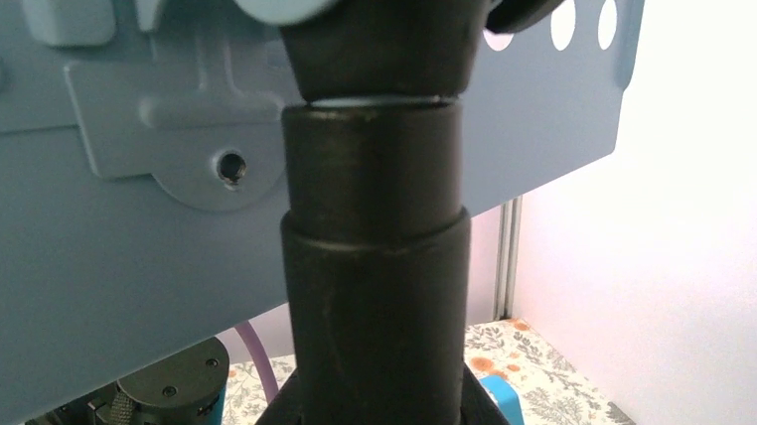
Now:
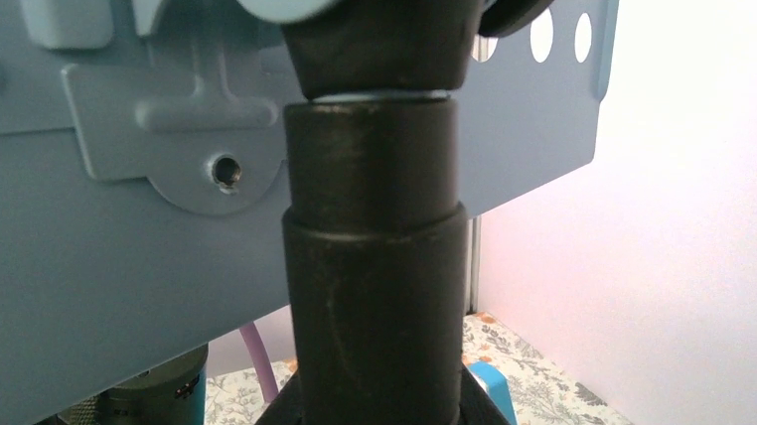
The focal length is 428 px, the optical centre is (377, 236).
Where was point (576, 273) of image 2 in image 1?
[615, 287]
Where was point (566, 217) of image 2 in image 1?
[608, 227]
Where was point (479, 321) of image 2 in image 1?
[511, 327]
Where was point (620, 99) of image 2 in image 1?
[673, 104]
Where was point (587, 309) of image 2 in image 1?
[625, 326]
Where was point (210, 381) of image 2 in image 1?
[240, 366]
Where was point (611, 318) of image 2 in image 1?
[650, 338]
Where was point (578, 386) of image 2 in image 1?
[610, 406]
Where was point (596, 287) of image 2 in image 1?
[636, 304]
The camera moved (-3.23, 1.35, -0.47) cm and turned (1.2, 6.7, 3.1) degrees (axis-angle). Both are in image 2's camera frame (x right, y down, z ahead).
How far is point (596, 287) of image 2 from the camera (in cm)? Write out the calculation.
In image 1: (636, 304)
Lens distortion: small
With the camera's turn undone = (636, 304) rotated by (-1.2, -6.7, -3.1) degrees = (576, 297)
Disparity in x = 576 - 596 = -20 px
Pixels from centre = 576 - 377 = 199 px
Depth = (focal length · move right - pixels from centre · move ahead) / disparity = (428 · (-3.23) - 199 · (-0.47)) / (-20) = (-1382.44 - (-93.53)) / (-20) = -1288.91 / (-20) = 64.4 cm
